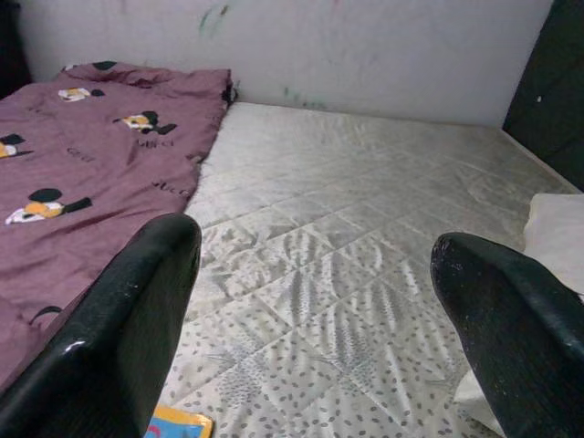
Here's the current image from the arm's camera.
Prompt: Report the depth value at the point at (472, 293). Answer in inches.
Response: That's 3.2 inches.

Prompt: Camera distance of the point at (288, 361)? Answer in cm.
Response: Roughly 49.8 centimetres from the viewpoint.

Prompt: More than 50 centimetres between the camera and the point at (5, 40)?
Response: Yep.

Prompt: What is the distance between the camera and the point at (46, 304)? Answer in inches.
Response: That's 19.7 inches.

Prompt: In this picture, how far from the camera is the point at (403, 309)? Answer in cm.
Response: Maybe 59.6 centimetres.

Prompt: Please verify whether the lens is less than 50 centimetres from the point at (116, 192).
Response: Nope.

